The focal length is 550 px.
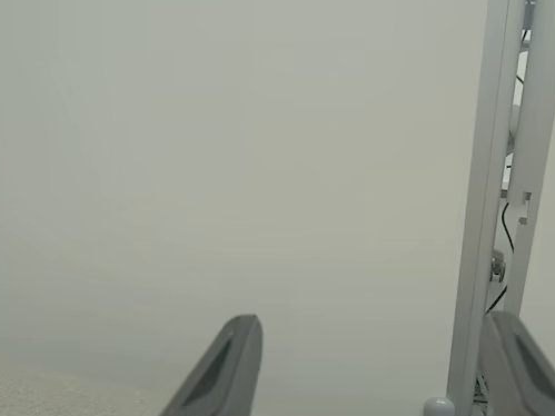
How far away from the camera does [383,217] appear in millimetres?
595

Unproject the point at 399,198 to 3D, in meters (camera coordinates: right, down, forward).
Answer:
(0.131, -0.011, 0.584)

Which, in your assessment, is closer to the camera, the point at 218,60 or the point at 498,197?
the point at 498,197

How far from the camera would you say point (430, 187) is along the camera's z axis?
0.57 meters

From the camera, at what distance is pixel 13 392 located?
44.9 centimetres

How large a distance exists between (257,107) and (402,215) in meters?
0.20

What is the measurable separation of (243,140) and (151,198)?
0.15 m

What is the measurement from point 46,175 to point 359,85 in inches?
16.76

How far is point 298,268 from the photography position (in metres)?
0.65

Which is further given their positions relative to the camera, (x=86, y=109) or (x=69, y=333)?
(x=69, y=333)

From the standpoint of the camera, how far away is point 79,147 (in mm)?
727

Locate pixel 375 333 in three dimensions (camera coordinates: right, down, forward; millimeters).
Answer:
(115, 148, 630)

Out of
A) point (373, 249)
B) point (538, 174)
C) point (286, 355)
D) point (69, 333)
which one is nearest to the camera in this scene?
point (538, 174)

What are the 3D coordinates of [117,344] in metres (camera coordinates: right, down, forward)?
(-0.221, 0.191, 0.784)

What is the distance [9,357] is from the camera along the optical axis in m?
0.86

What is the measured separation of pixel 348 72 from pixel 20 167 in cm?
45.1

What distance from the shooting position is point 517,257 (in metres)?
0.55

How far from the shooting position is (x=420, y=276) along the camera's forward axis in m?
0.59

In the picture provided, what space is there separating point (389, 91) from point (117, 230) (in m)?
0.39

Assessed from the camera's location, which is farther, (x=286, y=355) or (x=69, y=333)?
(x=69, y=333)

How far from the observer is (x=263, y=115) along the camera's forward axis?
62.5 centimetres

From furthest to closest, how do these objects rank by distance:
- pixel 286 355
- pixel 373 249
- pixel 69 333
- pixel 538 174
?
1. pixel 69 333
2. pixel 286 355
3. pixel 373 249
4. pixel 538 174

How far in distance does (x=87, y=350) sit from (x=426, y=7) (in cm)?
63.2
